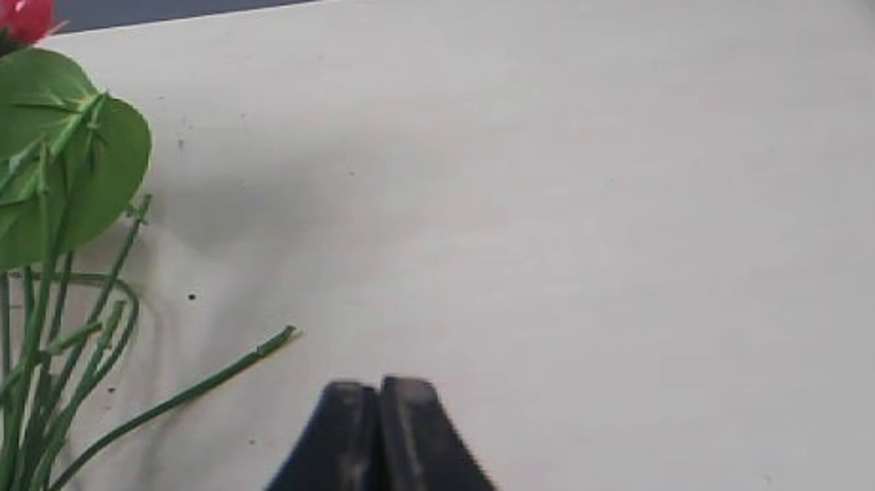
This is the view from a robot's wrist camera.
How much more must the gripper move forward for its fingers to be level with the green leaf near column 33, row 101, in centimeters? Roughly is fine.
27 centimeters
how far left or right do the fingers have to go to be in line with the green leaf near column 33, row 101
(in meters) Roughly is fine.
left by 0.14 meters
